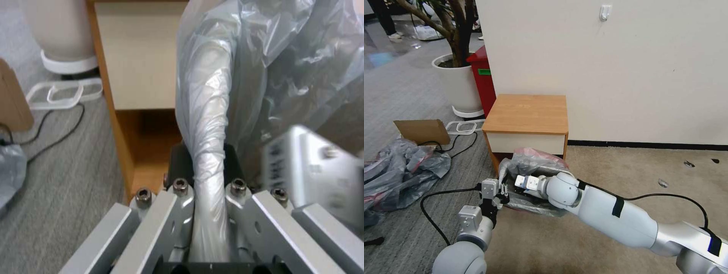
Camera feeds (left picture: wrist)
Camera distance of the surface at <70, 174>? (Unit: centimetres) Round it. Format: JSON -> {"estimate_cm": 62}
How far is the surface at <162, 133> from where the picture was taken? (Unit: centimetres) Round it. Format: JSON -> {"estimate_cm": 65}
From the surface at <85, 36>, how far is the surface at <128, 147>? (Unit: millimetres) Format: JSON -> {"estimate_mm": 635}
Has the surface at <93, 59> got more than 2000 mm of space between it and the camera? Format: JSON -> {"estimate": false}
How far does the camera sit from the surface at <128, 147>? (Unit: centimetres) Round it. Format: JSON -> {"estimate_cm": 47}
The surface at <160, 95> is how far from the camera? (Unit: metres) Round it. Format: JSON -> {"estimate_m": 0.35}
